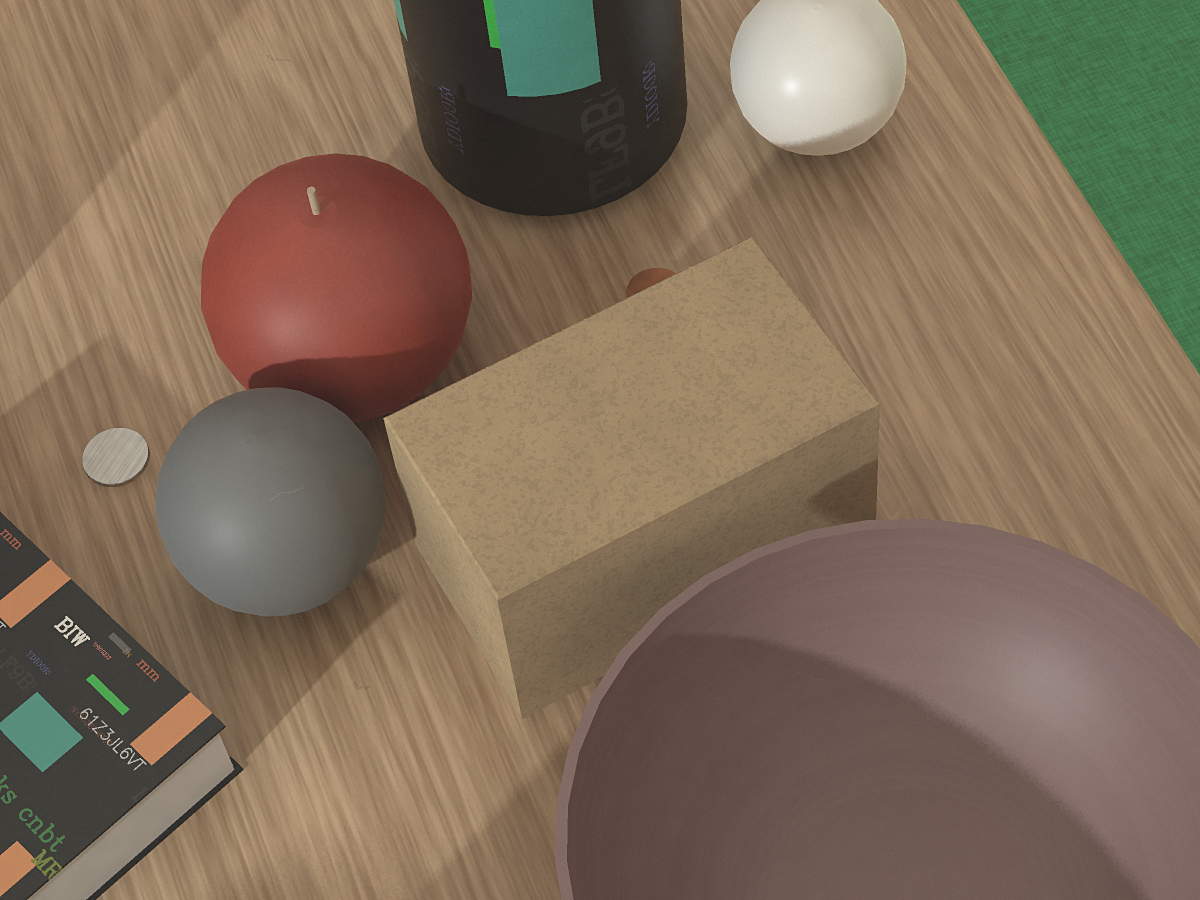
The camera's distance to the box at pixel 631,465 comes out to 0.720 meters.
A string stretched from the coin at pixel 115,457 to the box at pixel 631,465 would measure 0.186 meters.
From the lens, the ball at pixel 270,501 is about 0.733 meters away.
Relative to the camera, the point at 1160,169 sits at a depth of 1.889 meters.
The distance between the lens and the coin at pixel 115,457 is 0.817 meters.
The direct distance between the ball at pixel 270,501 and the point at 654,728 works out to 0.124 meters.
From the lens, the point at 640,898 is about 0.700 meters away.
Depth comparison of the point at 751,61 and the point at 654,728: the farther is the point at 751,61.
